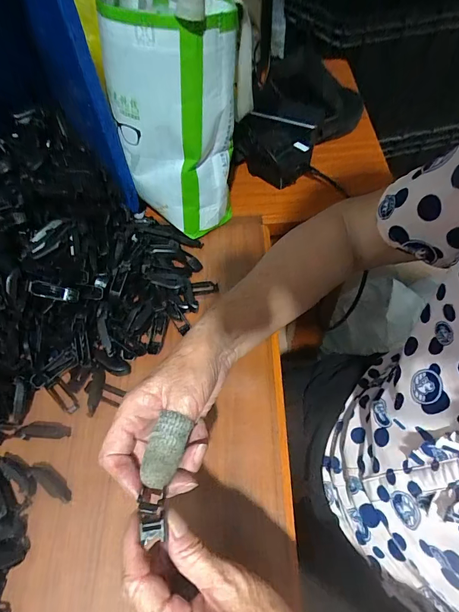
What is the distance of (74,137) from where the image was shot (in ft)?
1.918

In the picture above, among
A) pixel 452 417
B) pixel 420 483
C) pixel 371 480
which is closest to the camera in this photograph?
pixel 452 417

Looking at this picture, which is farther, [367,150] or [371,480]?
[367,150]

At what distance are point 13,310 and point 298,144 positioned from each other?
49.9cm

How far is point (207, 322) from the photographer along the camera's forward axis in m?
0.294

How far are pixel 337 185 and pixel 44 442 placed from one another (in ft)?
1.905

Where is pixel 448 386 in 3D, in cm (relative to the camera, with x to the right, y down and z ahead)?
(17.2, 6.4, 28.5)

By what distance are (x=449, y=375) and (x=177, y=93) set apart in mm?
374

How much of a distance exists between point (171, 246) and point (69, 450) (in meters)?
0.293

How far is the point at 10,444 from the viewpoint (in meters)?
0.377

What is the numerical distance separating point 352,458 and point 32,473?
0.343m

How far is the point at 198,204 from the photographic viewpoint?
50.2cm

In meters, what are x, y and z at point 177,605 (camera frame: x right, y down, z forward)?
(-0.030, 0.169, 0.191)

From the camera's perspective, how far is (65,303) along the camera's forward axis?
42.0cm

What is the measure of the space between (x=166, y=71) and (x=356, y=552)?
563mm

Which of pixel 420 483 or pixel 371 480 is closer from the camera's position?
pixel 420 483

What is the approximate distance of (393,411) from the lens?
330 millimetres

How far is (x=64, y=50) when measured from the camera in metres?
0.393

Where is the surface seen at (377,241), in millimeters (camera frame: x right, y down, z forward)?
(147, -63, 364)

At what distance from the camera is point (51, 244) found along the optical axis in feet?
1.387

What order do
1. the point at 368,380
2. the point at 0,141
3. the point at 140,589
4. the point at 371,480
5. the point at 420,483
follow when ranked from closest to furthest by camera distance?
the point at 140,589 → the point at 420,483 → the point at 371,480 → the point at 368,380 → the point at 0,141

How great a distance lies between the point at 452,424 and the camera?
26.3 cm

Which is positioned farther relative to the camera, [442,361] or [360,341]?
[360,341]
